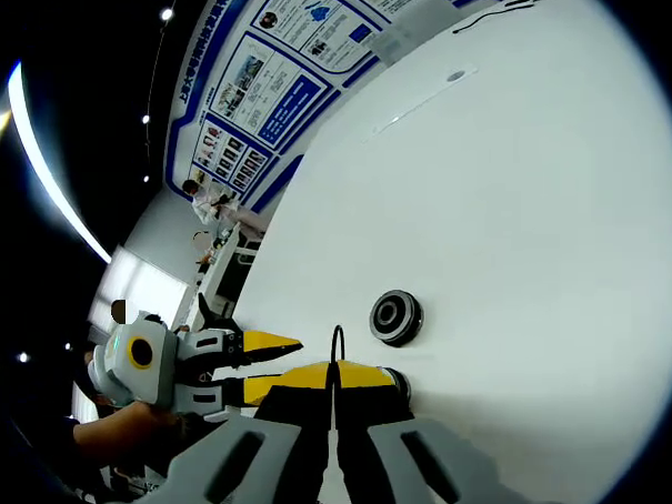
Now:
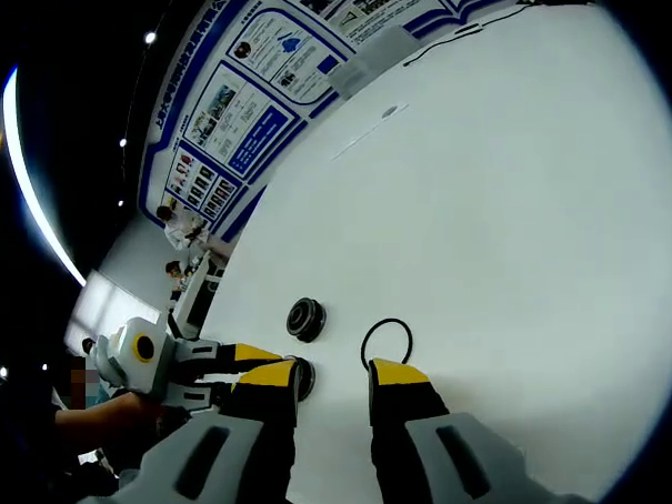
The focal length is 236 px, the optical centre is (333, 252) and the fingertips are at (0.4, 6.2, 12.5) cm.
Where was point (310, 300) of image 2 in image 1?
[403, 293]
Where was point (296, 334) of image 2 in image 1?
[387, 338]
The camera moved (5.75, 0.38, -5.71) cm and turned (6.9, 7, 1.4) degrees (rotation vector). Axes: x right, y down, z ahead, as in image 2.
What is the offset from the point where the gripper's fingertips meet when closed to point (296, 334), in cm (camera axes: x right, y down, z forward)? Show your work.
In image 1: (387, 338)
Lens distortion: too large to triangulate
Estimated depth ≈ 21.6 cm
Right of the camera ≈ -3.6 cm
Down from the camera ≈ 7.9 cm
From the fingertips = (right, down, depth) − fingertips = (-3.6, 7.9, 21.6) − (0.4, 6.2, 12.5) = (-4.0, 1.7, 9.1) cm
Between the fingers? no
